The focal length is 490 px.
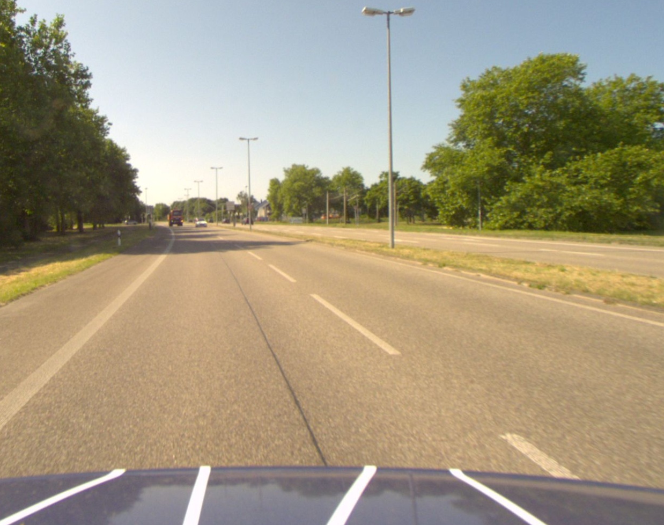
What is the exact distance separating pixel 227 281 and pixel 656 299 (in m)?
8.28

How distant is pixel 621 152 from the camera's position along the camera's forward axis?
46728 millimetres

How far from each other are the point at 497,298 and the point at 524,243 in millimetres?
19475

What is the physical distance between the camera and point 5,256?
80.0 ft

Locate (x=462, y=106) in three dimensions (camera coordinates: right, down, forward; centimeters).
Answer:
(1185, -1543, 5190)

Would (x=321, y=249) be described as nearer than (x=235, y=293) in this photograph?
No

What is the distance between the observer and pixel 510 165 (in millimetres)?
48785

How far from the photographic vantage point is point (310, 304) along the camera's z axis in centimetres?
910

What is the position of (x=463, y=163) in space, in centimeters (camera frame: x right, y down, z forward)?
(1157, -955, 5071)

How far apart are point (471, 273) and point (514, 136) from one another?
129ft

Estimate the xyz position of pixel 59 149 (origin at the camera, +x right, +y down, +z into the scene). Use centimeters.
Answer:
(-1481, -608, 2346)

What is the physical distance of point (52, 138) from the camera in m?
23.1

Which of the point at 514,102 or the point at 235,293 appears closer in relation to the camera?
the point at 235,293

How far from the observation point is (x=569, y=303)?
9.41 m

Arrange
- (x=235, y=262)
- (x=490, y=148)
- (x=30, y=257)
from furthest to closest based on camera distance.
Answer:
(x=490, y=148) > (x=30, y=257) > (x=235, y=262)

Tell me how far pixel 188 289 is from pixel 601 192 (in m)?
43.2

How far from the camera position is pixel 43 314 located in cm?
806

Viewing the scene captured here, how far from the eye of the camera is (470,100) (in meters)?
49.8

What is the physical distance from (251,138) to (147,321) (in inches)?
1883

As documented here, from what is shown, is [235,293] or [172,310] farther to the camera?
[235,293]

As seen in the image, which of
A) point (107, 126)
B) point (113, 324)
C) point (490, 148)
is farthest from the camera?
point (107, 126)

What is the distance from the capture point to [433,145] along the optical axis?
54.8m

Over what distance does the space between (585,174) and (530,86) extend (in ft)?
28.6
